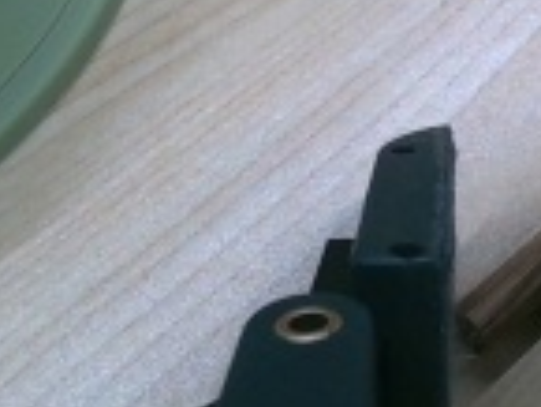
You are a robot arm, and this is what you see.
Q1. How far away does the surface at [348, 349] sit from the point where this was shot?
A1. Roughly 67 mm.

Q2. How far away does the surface at [61, 125] sit from the point where this was shot?
A2. Roughly 131 mm.

Q3. How far away does the surface at [285, 76] sit from the point where this was shot?
A3. Roughly 131 mm.

Q4. How far away does the surface at [162, 31] sit from the point where this was shot?
A4. Roughly 138 mm.

Q5. How far away does the surface at [169, 87] sit from the point where this was shot?
A5. Roughly 132 mm.

Q6. How far away does the surface at [378, 229] sit from the point where this was shot?
A6. Roughly 78 mm.

